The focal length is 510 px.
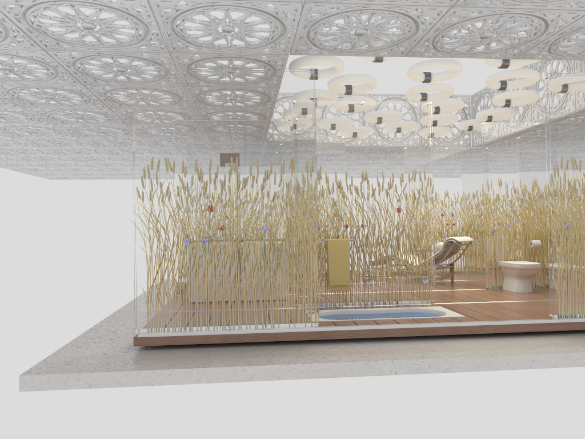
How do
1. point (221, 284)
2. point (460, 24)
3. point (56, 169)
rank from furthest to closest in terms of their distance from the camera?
point (56, 169)
point (221, 284)
point (460, 24)

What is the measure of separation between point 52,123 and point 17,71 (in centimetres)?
297

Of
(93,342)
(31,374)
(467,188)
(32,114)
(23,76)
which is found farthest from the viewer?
(467,188)

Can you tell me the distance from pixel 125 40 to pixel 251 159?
1.61m

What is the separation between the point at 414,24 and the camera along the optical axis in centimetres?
449

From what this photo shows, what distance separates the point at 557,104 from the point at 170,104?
4.03m

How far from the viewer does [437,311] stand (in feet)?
19.8

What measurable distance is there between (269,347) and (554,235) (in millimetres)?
3195

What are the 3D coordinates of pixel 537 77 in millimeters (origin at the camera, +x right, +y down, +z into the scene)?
(3365, -1947, 6947)

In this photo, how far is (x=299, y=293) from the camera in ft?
16.6

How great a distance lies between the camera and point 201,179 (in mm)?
4987

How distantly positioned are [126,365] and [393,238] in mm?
3565

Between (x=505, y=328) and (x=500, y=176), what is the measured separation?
335 cm

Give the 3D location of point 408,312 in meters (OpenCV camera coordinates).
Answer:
(1.40, 1.13, 6.13)

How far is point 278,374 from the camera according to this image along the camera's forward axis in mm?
4362

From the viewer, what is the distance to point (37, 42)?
4.78 metres

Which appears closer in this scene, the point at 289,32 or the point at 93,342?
the point at 289,32

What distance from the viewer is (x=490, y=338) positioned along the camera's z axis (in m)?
5.24

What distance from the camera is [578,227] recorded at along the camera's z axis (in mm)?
5368

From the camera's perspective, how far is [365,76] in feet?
22.9

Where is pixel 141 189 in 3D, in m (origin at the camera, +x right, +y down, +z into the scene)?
(-1.47, -0.29, 4.93)

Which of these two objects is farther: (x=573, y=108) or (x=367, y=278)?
(x=367, y=278)

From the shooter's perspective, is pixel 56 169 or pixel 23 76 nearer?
pixel 23 76
